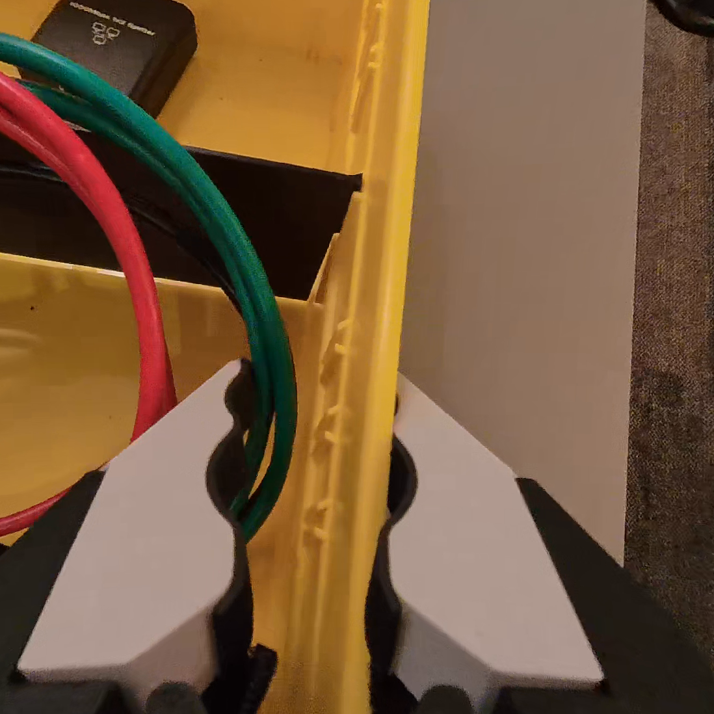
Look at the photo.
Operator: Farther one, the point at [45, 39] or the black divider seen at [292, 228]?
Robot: point at [45, 39]
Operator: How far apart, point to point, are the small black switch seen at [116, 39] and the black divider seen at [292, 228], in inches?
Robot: 5.1
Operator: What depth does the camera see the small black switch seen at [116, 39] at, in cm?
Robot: 22.3
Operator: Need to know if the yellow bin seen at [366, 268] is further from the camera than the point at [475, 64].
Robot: No.
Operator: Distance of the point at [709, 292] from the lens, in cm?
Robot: 122.6
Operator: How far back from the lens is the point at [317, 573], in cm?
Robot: 11.6
